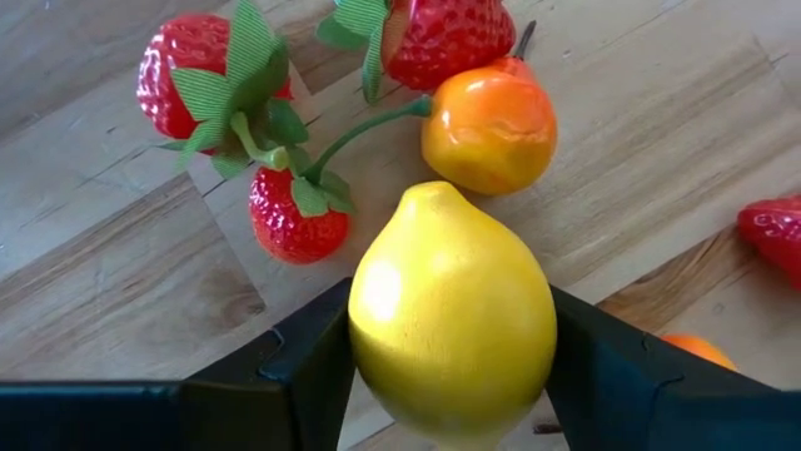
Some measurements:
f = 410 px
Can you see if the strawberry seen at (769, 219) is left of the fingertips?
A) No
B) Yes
A
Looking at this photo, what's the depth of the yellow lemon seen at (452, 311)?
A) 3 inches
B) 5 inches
A
